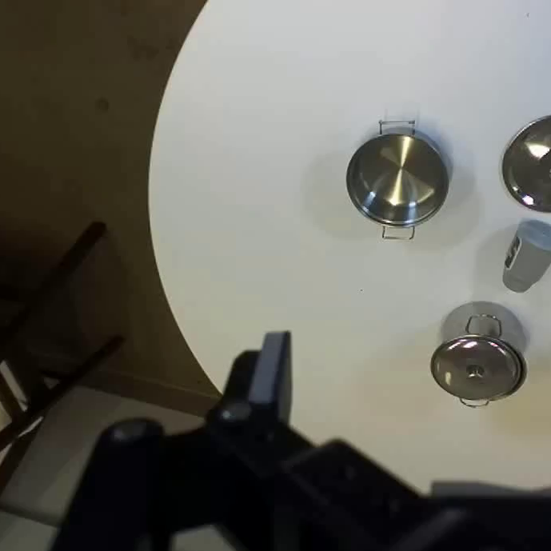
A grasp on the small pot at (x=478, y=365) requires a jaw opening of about 4 in.
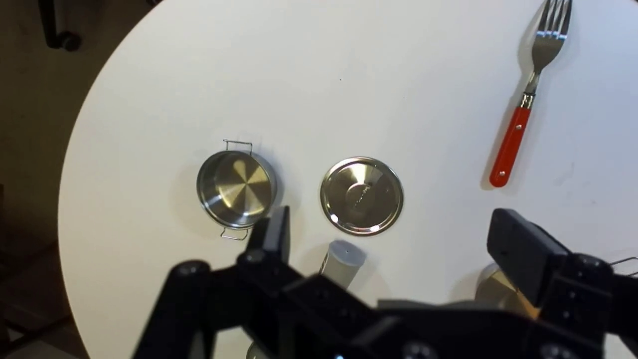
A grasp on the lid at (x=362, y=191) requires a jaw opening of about 4 in.
